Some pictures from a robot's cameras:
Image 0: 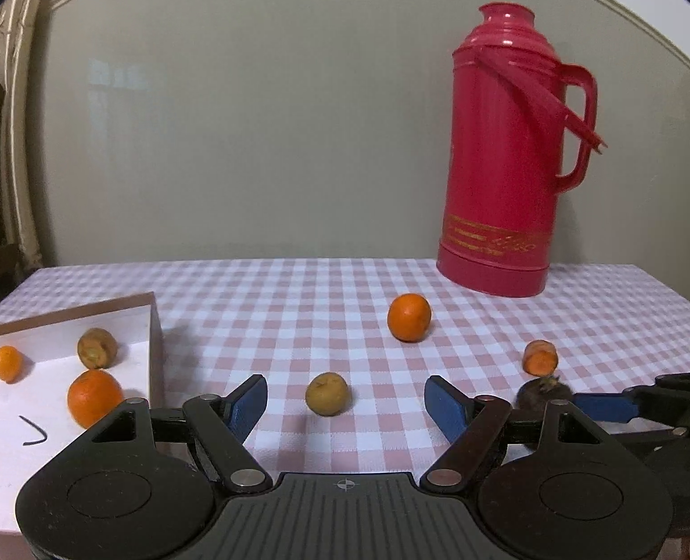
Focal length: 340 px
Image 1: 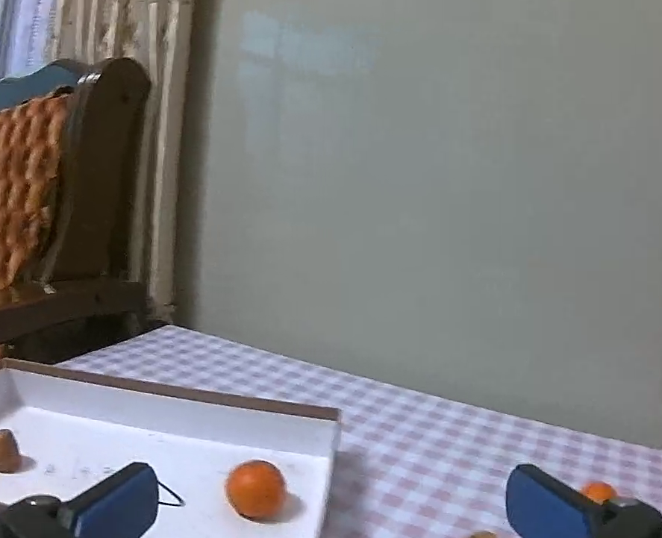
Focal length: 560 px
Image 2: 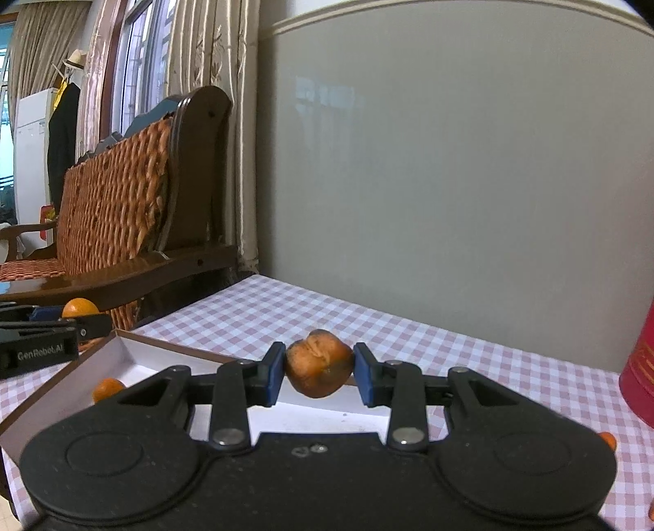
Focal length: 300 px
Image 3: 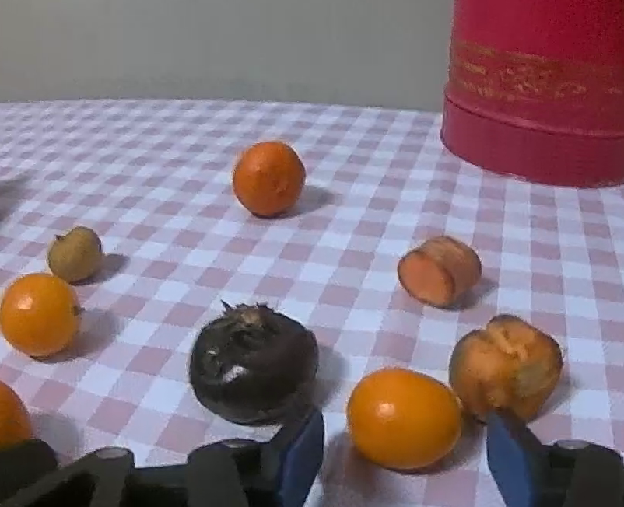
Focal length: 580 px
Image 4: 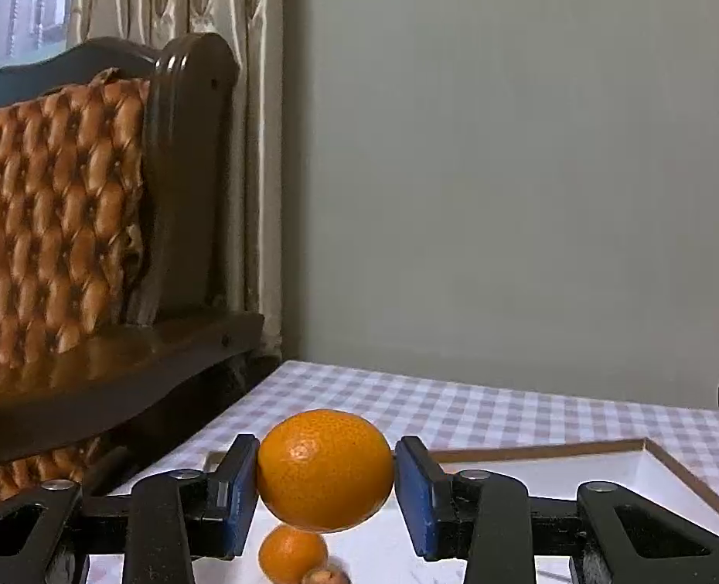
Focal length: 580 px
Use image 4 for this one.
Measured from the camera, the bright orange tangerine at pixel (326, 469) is 4.9 inches away.
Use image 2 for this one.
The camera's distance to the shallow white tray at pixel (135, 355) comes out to 11.8 inches.
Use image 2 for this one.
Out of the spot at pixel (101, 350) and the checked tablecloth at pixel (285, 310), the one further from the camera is the checked tablecloth at pixel (285, 310).
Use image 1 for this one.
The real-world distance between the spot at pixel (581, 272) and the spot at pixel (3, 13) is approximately 63.0 inches.
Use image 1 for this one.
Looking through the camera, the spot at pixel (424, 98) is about 24.7 inches away.
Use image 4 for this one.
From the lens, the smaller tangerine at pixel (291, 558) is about 10.8 inches away.
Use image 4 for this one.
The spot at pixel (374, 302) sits 27.8 inches from the camera.
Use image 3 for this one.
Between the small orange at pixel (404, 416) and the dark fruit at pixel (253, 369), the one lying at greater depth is the dark fruit.
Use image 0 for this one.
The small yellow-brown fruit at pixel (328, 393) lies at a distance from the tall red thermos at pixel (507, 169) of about 11.3 inches.
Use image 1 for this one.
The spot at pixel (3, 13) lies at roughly 50.3 inches from the camera.
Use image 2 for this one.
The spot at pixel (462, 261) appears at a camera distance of 16.4 inches.
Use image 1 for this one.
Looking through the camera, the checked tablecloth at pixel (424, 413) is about 21.7 inches away.
